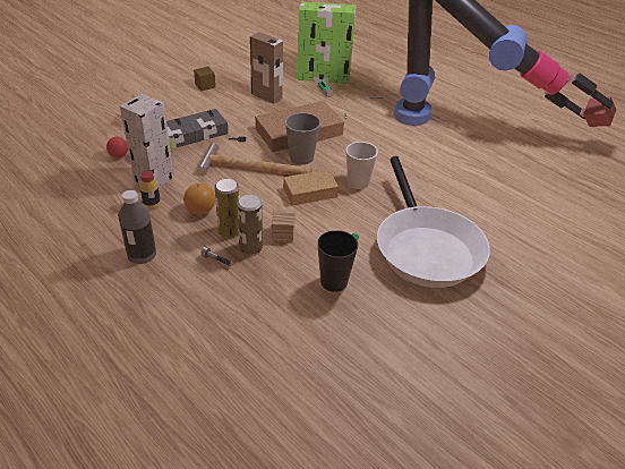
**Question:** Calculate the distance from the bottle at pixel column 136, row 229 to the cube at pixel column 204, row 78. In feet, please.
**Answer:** about 2.5 feet

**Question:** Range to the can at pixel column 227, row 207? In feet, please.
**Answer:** about 4.5 feet

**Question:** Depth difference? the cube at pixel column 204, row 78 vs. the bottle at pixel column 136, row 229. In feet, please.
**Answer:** about 2.0 feet

